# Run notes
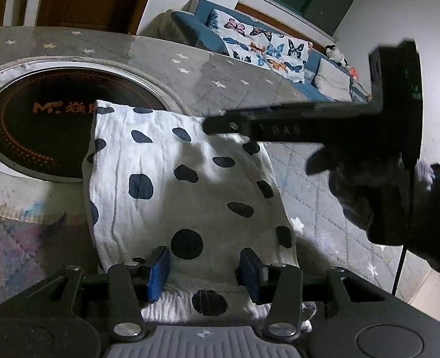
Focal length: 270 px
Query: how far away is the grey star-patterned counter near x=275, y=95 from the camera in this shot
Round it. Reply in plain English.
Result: The grey star-patterned counter near x=275, y=95 sits about 60cm away.
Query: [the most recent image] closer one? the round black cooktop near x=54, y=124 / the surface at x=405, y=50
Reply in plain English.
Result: The surface at x=405, y=50, I think.
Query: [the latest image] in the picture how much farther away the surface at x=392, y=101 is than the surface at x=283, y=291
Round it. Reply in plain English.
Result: My estimate is 8cm.
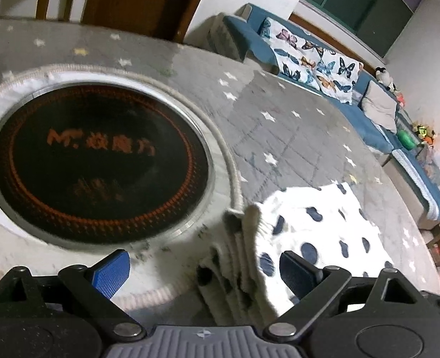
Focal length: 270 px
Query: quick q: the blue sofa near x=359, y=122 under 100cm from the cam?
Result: no
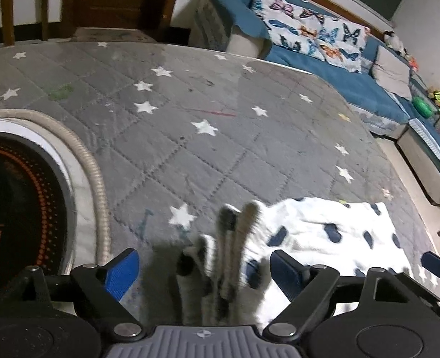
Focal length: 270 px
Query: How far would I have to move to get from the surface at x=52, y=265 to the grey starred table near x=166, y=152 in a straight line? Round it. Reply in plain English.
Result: I get 15cm.
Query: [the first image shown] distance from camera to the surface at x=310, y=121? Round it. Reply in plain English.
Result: 18cm.
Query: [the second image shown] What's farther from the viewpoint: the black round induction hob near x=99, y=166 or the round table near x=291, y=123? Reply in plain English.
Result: The round table is deeper.
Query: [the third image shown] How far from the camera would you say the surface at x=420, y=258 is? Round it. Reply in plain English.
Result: 29cm, roughly.
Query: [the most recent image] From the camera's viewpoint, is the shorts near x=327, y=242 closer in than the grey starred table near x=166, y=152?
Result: yes
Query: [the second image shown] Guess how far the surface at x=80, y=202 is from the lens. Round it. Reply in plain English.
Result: Its depth is about 19cm.
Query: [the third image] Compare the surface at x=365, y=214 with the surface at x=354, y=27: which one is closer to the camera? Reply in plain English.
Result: The surface at x=365, y=214 is closer.
